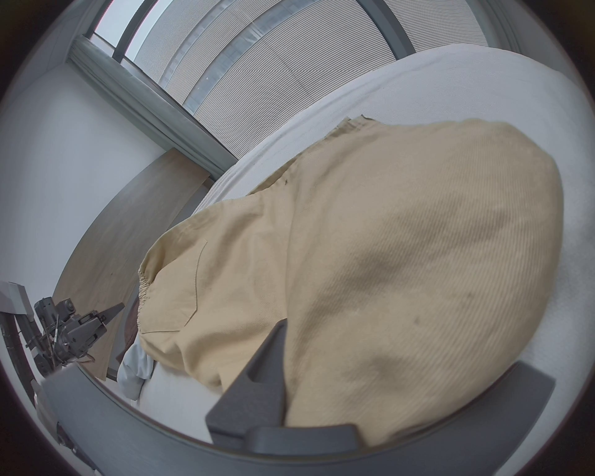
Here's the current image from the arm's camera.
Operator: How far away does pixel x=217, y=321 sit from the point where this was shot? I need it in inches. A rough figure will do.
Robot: About 6 in.
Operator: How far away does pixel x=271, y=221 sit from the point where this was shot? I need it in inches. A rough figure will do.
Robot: About 8 in.
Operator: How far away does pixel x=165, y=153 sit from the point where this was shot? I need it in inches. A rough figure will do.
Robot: About 35 in.
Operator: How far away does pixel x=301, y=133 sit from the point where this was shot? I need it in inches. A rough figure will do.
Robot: About 13 in.
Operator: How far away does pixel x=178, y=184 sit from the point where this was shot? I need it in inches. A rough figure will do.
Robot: About 37 in.
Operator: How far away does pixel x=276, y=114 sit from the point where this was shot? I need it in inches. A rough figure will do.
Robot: About 35 in.
